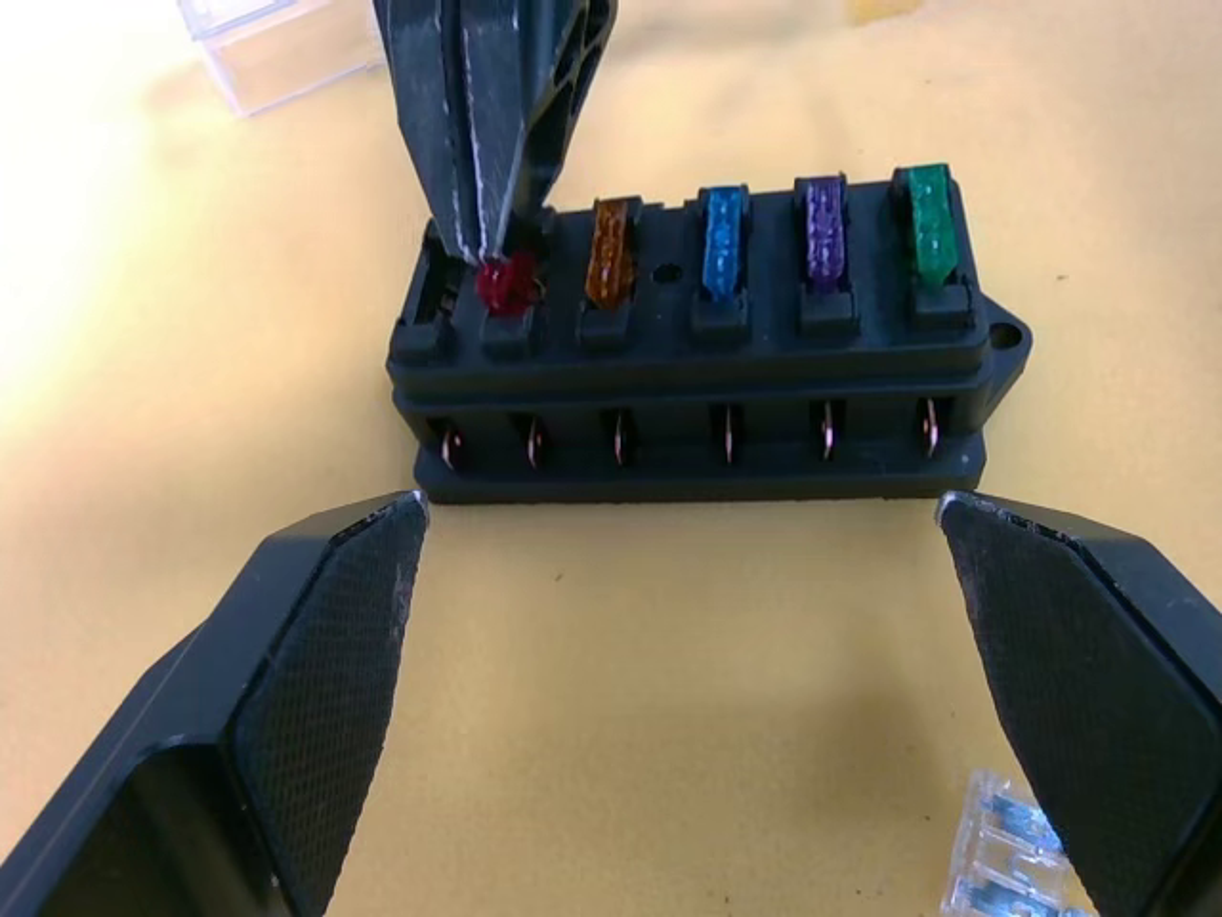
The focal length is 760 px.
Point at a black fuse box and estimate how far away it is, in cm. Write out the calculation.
Location: (860, 390)
Opposite edges: (391, 344), (1027, 331)
Apparent size = sqrt((1027 - 391)^2 + (344 - 331)^2) = 636 px
Actual size ≈ 10.7 cm
Depth = focal length * actual size / apparent size = 760 * 10.7 / 636 = 12.8 cm
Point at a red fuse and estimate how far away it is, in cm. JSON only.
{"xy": [506, 287], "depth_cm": 12.1}
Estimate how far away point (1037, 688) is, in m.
0.079
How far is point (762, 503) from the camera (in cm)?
13.2
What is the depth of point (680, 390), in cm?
12.1
